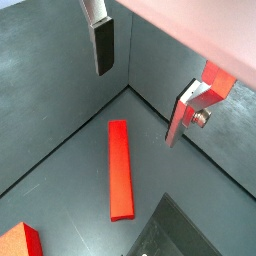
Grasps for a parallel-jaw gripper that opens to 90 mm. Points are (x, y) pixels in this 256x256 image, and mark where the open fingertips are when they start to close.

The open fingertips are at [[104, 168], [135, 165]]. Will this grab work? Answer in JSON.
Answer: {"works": true}

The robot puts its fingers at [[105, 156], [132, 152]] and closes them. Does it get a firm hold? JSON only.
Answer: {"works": true}

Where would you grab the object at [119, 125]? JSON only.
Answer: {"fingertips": [[104, 168], [135, 165]]}

